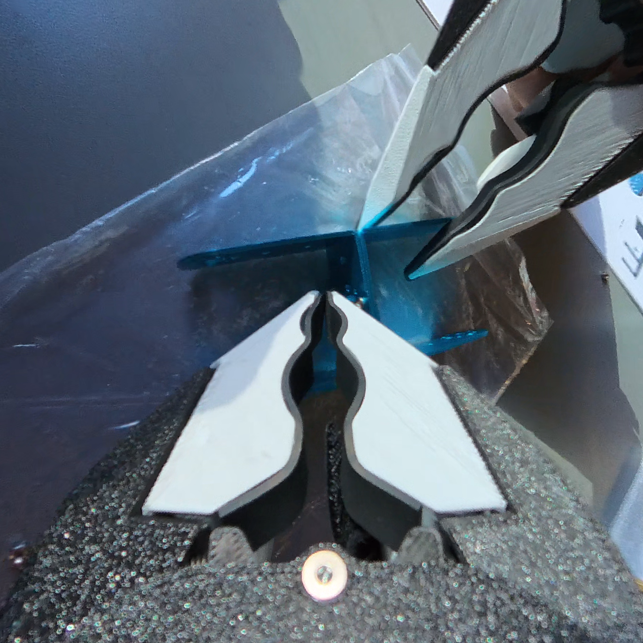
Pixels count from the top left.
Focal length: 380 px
Range to pixel (106, 57)?
Approximately 5.3 in
In this image, is pixel (546, 385) over 5 in away from the camera? Reply YES or NO.
YES
Could you estimate how far pixel (244, 166) is from the camera?
Approximately 6.1 in
What is the depth value of pixel (463, 222)?
Approximately 6.1 in
Distance of pixel (543, 394) from the lens?
Approximately 8.8 in
Could you estimate how far pixel (485, 259) is from the camera?
Approximately 8.2 in
How far back from the lens is pixel (248, 42)?
Approximately 6.2 in
what is distance between pixel (244, 166) and pixel (543, 394)
Approximately 8.2 in
